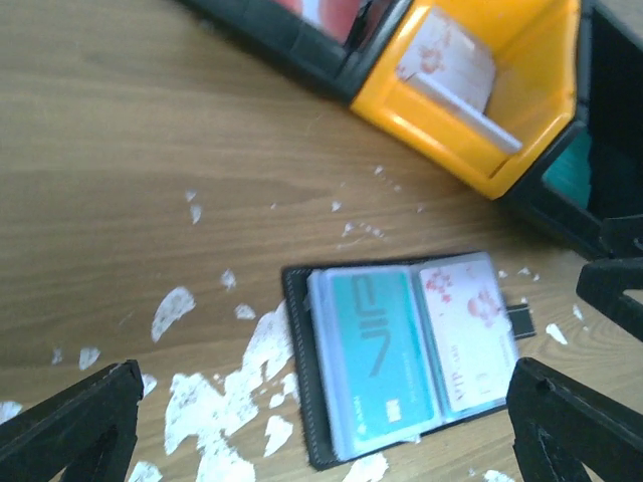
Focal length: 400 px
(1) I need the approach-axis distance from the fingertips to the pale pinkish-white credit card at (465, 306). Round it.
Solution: 14 cm.
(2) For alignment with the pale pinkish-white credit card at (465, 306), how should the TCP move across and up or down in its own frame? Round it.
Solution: Right 9 cm, then down 7 cm.
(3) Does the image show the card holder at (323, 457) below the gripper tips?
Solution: Yes.
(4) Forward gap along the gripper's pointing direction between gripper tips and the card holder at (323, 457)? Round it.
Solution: 6 cm.
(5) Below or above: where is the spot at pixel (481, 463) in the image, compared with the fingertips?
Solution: Below.
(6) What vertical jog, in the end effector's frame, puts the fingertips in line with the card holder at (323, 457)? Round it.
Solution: Down 11 cm.
